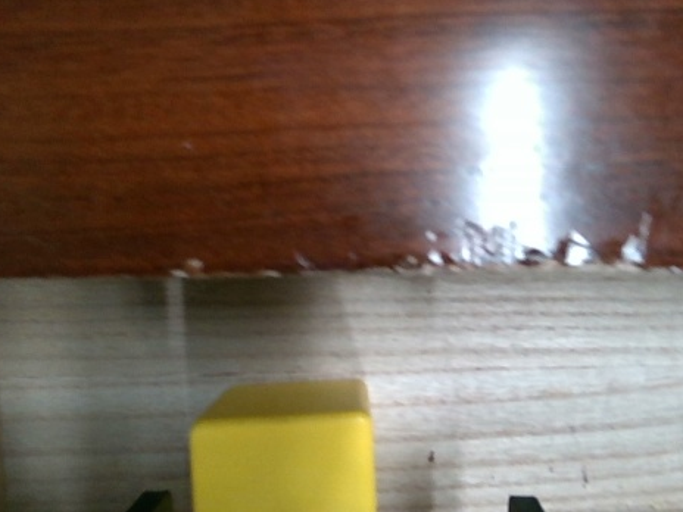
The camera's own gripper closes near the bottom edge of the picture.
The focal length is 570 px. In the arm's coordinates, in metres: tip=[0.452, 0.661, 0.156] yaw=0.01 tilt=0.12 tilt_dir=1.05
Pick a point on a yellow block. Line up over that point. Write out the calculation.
Yellow block: at (287, 484)
Going straight down, the gripper lands at: (346, 509)
Gap right in the image: about -0.016 m
Gap up in the image: about 0.012 m
Image right, in the arm's axes = (cos(yaw), sin(yaw)) = (cos(0.01), sin(0.01)) = (1.000, 0.010)
Image up, in the arm's axes = (-sin(yaw), cos(yaw)) = (-0.010, 1.000)
Move = gap right * image right + gap up * image up = -0.016 * (1.000, 0.010) + 0.012 * (-0.010, 1.000) = (-0.016, 0.012) m
Target = tip + move = (0.452, 0.661) + (-0.016, 0.012) = (0.436, 0.673) m
Distance to move = sqrt((-0.016)^2 + 0.012^2) = 0.02000 m
Lined up already (within 0.02 m)? 0.02000 >= 0.02, so no
